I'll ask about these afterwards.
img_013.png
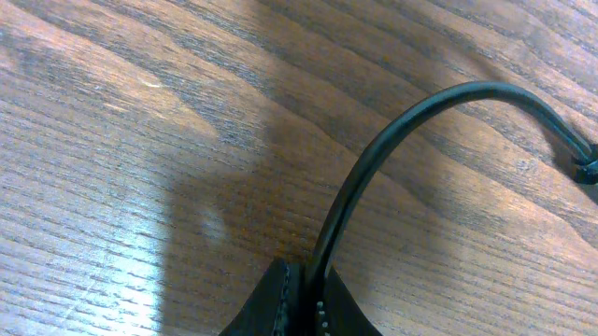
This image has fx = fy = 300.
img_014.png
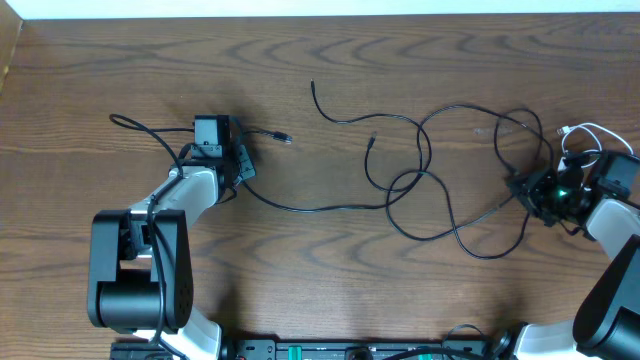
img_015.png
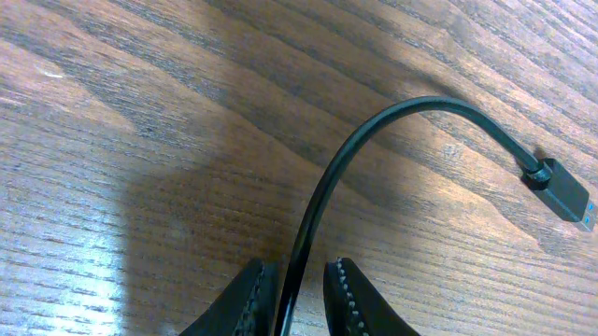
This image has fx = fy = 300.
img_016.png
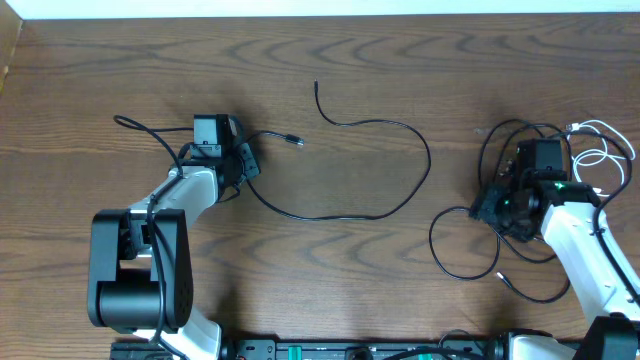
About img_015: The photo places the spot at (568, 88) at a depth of 13 centimeters.
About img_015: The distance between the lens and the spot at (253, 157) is 10 centimeters.
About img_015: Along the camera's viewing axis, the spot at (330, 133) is 10 centimeters out.
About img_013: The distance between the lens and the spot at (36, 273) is 9 centimeters.
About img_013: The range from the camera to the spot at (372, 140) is 10 centimeters.
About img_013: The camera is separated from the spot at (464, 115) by 11 centimeters.
